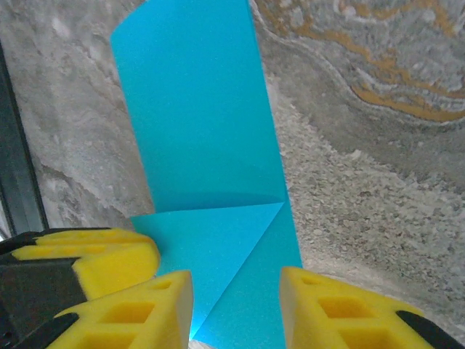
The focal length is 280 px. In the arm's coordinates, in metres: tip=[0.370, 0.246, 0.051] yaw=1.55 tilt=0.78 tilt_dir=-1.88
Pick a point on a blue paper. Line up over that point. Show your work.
Blue paper: pixel (186, 54)
Going straight down, the gripper lands at: (290, 246)
Error right in the picture: about -0.056 m
Error up in the picture: about 0.080 m
Picture right, in the arm's axes = (cos(yaw), sin(yaw)) = (cos(1.55), sin(1.55)) = (0.021, 1.000)
Picture up, in the arm's axes = (-sin(yaw), cos(yaw)) = (-1.000, 0.021)
Move = error right * picture right + error up * picture up = -0.056 * (0.021, 1.000) + 0.080 * (-1.000, 0.021) = (-0.081, -0.054) m
Goal = tip + move = (0.370, 0.246) + (-0.081, -0.054) = (0.289, 0.192) m
Distance to move = sqrt((-0.081)^2 + (-0.054)^2) = 0.097 m
Lined up before moving (within 0.02 m)? 0.097 >= 0.02, so no
